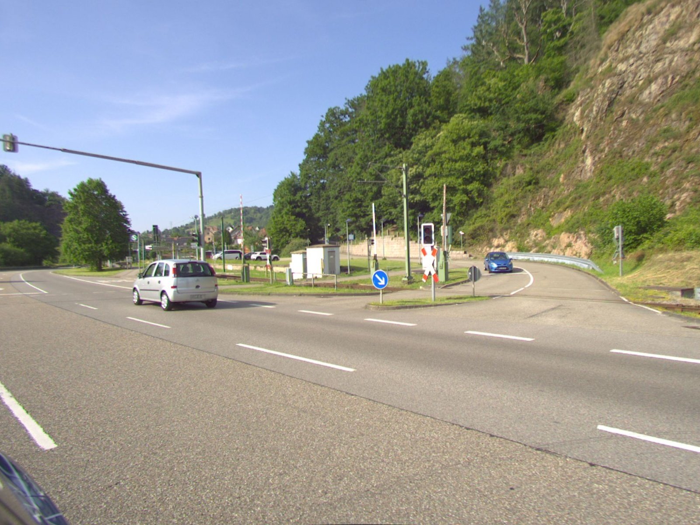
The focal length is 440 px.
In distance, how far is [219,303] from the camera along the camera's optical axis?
1437 centimetres

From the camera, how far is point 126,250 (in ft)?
248

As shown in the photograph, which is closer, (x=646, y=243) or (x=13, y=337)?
(x=13, y=337)

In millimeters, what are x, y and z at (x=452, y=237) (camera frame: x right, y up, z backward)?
(12863, 3018, -54211)

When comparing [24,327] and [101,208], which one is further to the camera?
[101,208]

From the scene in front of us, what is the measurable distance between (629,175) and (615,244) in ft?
39.2

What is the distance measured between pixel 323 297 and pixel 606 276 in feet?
51.8

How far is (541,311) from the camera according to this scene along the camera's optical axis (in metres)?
12.4

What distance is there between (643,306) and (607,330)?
17.0 feet

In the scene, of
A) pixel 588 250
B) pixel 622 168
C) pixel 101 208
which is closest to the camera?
pixel 588 250

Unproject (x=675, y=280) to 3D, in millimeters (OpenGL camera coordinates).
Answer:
(14201, -750, -18560)

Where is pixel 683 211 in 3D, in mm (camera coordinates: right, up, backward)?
(22586, 3344, -28776)

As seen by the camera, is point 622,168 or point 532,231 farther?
point 532,231

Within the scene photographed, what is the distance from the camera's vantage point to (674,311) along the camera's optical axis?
1172 cm

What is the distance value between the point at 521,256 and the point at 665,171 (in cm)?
1344

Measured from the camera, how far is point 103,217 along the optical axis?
74.4 meters

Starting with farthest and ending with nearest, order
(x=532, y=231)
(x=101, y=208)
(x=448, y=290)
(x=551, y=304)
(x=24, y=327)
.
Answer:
(x=101, y=208)
(x=532, y=231)
(x=448, y=290)
(x=551, y=304)
(x=24, y=327)

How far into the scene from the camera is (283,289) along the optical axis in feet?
67.1

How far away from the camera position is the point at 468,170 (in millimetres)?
52546

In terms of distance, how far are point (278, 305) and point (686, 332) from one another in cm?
1107

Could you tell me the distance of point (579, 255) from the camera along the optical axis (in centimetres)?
3609

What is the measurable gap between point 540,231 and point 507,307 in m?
35.2

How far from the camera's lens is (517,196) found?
49.5 m
